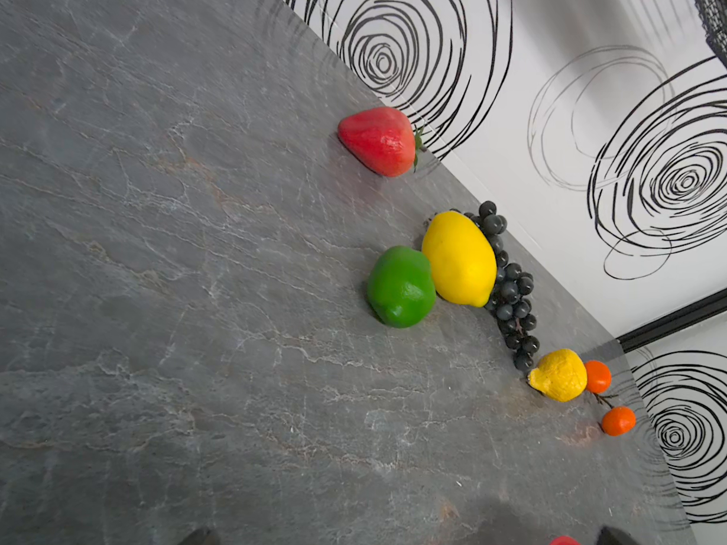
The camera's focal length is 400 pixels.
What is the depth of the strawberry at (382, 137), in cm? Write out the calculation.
True size ≈ 5.8 cm
Edges: (361, 161), (404, 114)
Size in pixels = sqrt((404 - 361)^2 + (161 - 114)^2) = 64 px
Depth = focal length * true size / size in pixels = 400 * 5.8 / 64 = 36.2 cm
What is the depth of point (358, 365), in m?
0.265
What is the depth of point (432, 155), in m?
0.539
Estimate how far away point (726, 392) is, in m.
0.760
